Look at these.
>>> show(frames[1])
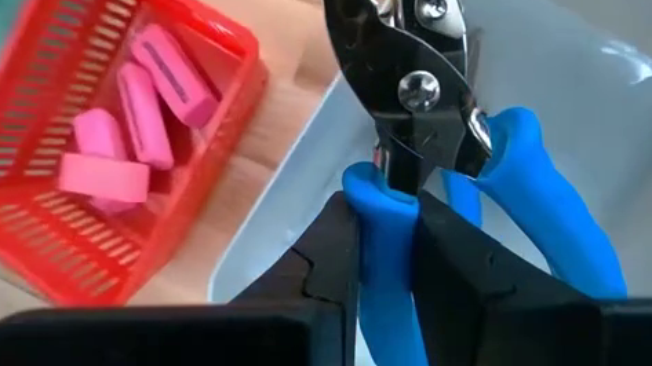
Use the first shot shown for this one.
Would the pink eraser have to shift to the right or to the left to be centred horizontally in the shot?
right
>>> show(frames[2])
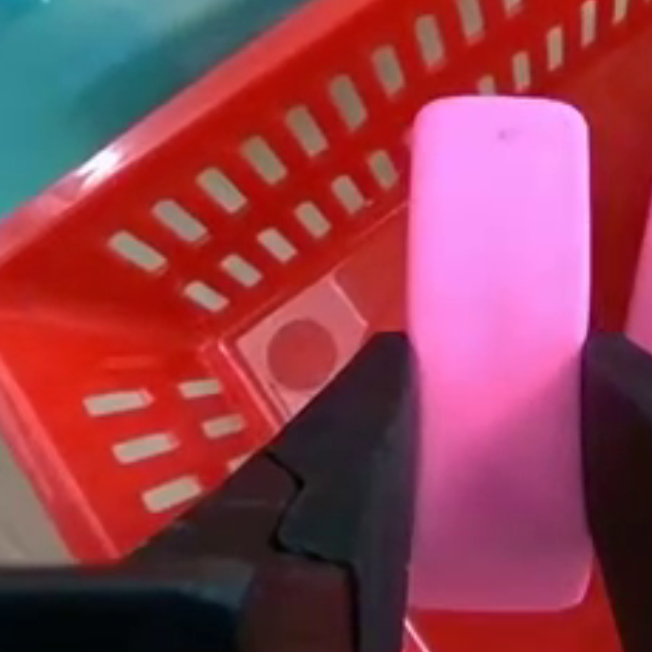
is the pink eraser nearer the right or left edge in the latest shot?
right
